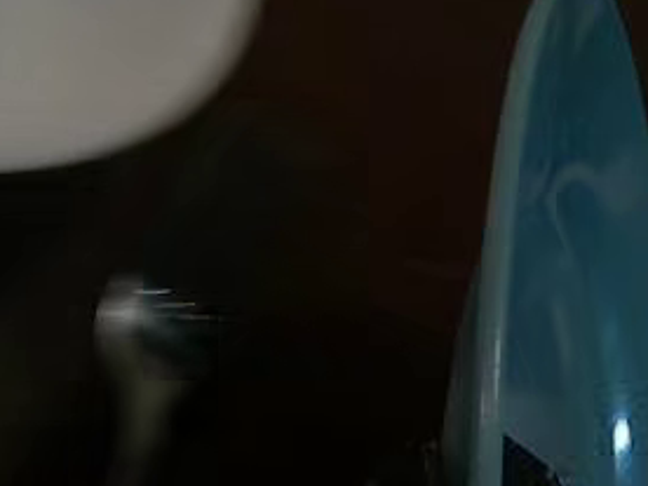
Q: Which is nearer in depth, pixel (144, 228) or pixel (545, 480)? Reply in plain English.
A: It looks like pixel (545, 480) is nearer.
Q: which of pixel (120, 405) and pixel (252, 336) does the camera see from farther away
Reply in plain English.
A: It would be pixel (252, 336).
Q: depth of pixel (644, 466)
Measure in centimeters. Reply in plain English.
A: Looks like 21.1 cm.
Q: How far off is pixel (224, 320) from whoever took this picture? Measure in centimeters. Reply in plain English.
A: Depth: 18.9 cm.
